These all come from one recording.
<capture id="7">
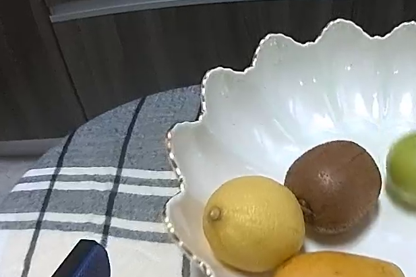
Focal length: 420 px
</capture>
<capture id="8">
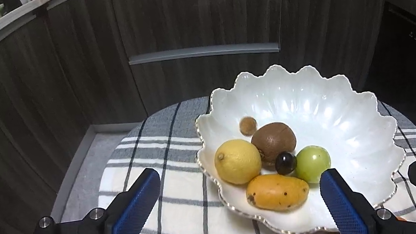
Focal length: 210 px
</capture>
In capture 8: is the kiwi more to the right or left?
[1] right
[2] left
1
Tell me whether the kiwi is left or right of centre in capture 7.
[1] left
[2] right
2
